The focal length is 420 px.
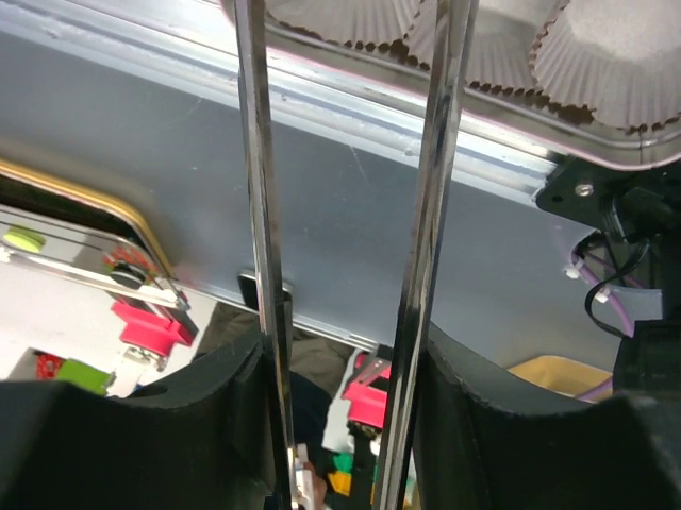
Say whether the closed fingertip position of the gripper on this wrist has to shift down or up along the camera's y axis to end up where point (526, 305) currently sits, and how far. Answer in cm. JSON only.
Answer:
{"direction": "down", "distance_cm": 2.4}

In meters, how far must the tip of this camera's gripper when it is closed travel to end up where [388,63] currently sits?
0.10

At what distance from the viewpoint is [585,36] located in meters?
0.16

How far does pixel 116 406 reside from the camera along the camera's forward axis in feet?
0.14

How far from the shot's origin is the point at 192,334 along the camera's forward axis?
954 millimetres

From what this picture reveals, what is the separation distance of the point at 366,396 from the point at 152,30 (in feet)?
2.56

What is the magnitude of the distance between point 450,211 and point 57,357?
2.21 meters

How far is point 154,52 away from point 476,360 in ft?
0.88

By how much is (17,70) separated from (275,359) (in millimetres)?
353

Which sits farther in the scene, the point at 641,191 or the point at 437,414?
the point at 641,191

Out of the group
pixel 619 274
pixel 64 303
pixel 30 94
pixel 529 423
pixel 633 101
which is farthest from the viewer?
pixel 64 303

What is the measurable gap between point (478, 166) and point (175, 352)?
0.94 meters

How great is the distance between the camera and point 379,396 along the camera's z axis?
2.876 ft

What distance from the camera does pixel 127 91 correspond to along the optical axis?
29.6 centimetres

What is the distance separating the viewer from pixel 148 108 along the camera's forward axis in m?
0.31

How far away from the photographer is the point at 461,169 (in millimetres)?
269

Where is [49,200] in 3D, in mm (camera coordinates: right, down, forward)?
(-333, -68, 459)

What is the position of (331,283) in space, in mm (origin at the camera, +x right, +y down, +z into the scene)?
(-21, 26, 497)

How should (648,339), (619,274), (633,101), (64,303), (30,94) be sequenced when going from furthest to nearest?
(64,303) → (30,94) → (619,274) → (648,339) → (633,101)

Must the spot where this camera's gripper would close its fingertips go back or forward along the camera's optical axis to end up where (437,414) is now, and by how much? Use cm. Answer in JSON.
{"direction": "back", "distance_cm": 6.3}

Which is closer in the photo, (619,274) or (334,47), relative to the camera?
(334,47)

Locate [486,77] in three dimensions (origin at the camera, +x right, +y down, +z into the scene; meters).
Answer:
(0.057, -0.076, 0.171)

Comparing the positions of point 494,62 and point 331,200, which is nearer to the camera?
point 494,62

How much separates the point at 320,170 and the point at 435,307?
0.23 m

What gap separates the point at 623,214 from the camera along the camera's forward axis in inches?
9.95

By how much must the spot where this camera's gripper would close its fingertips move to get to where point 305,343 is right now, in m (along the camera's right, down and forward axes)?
(-0.104, 0.184, 0.880)

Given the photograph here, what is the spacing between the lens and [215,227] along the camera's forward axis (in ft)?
1.49
